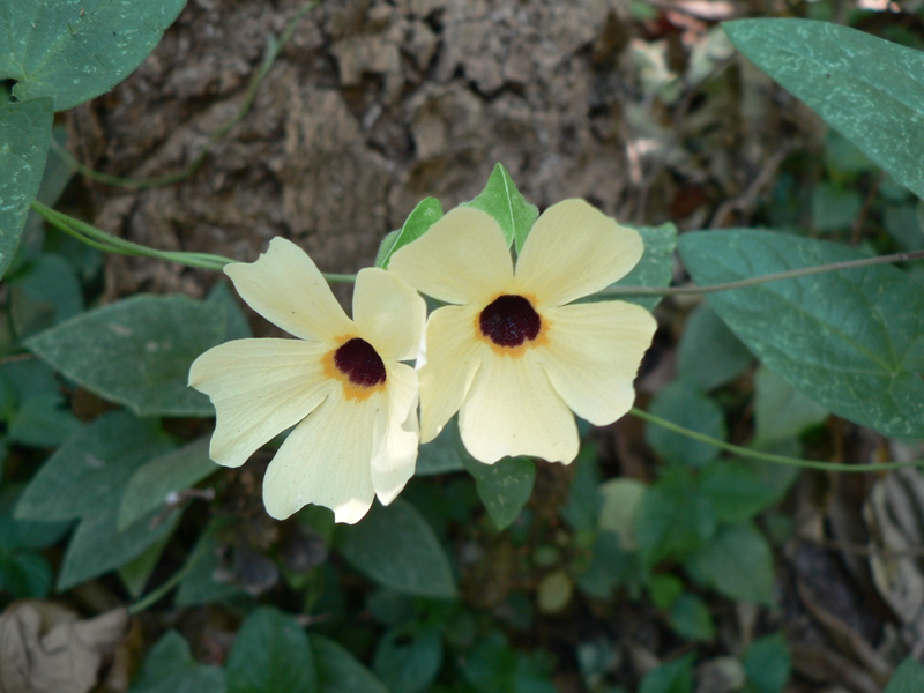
The maximum extent of the cream petal at column 258, row 392 is roughly 0.023 meters.
The green leaf at column 136, row 351 is approximately 0.026 meters in width.
Depth comparison of the green leaf at column 136, row 351 and the yellow flower at column 319, row 386: the farther is the green leaf.
For the cream petal at column 258, row 392, the width is 0.016 meters.
The estimated width of the yellow flower at column 319, row 386 is 0.042 meters.
